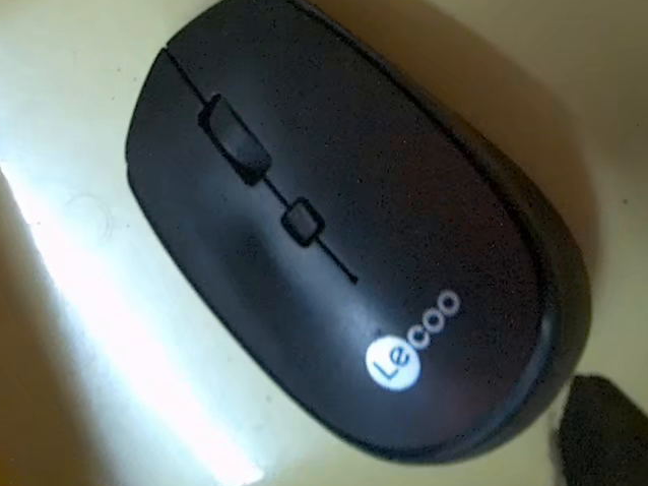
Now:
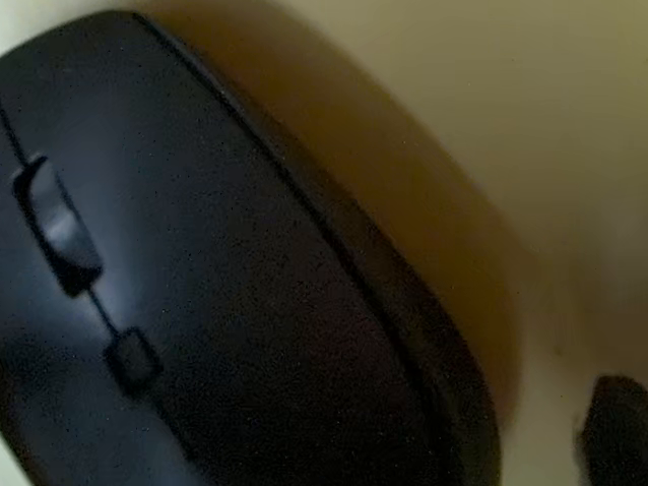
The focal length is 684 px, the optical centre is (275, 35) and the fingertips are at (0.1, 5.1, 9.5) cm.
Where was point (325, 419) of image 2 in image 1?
[446, 241]
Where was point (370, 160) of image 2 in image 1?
[455, 75]
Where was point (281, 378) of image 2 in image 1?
[410, 217]
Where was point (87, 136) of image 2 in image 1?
[247, 75]
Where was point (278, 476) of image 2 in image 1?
[418, 285]
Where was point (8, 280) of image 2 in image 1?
[202, 185]
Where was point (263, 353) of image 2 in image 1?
[394, 201]
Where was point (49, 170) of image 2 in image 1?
[223, 103]
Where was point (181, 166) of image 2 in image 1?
[317, 80]
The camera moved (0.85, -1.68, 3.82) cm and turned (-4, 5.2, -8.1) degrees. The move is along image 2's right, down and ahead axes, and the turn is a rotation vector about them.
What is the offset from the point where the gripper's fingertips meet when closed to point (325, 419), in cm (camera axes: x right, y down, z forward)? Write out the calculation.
In image 1: (446, 241)
Lens distortion: small
Corrected for the turn = (446, 241) rotated by (4, -5.2, 8.1) degrees = (353, 204)
Parallax in y = 204 − 419 = -215 px
Pixels from centre = 204 − 35 = 169 px
Depth = (focal length × move down − pixels from centre × move ahead) / parallax = (684 × (-1.68) − 169 × 3.82) / (-215) = (-1149.12 − 645.58) / (-215) = -1794.7 / (-215) = 8.3 cm
Right of the camera ≈ 0.6 cm
Down from the camera ≈ 4.4 cm
Offset = (right, down, depth) − fingertips = (0.6, 4.4, 8.3) − (0.1, 5.1, 9.5) = (0.5, -0.7, -1.2) cm
Between the fingers? maybe
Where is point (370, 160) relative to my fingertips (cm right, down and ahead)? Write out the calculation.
In image 1: (455, 75)
Lens distortion: small
Corrected for the turn = (455, 75) rotated by (4, -5.2, 8.1) degrees = (386, 47)
Parallax in y = 47 − 160 = -113 px
Pixels from centre = 47 − 35 = 12 px
Depth = (focal length × move down − pixels from centre × move ahead) / parallax = (684 × (-1.68) − 12 × 3.82) / (-113) = (-1149.12 − 45.84) / (-113) = -1194.96 / (-113) = 10.6 cm
Right of the camera = (x − centre x) × depth / focal length = (370 − 275) × 10.6 / 684 = 1.5 cm
Down from the camera = (y − centre y) × depth / focal length = (160 − 35) × 10.6 / 684 = 1.9 cm
Offset = (right, down, depth) − fingertips = (1.5, 1.9, 10.6) − (0.1, 5.1, 9.5) = (1.4, -3.2, 1.1) cm
Between the fingers? no
